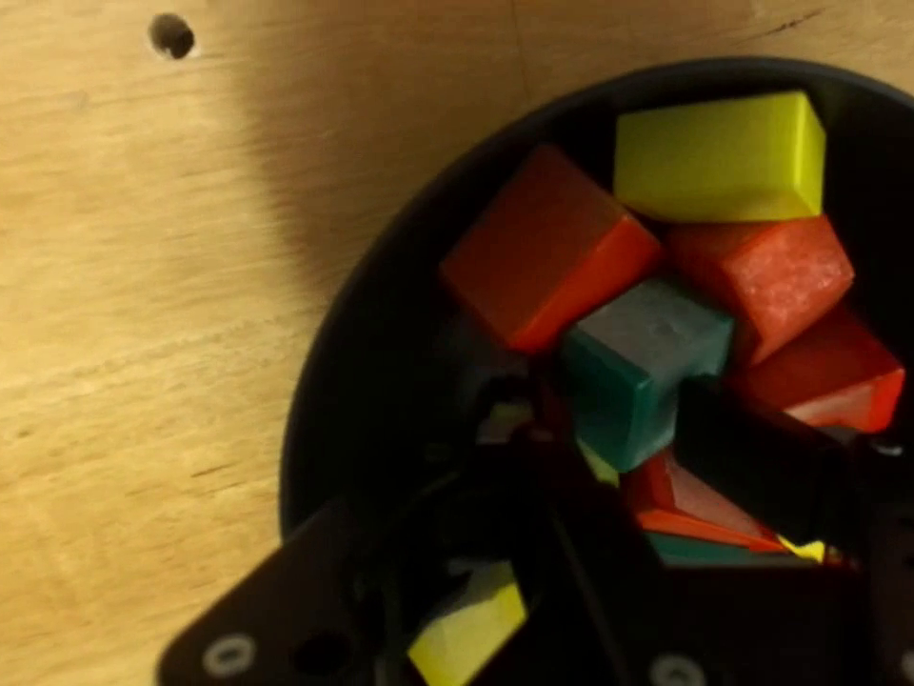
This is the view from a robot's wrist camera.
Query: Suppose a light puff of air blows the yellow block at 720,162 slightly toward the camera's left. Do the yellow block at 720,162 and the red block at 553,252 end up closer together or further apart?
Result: closer together
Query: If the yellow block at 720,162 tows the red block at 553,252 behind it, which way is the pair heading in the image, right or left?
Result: right
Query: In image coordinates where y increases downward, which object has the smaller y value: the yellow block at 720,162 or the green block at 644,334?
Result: the yellow block
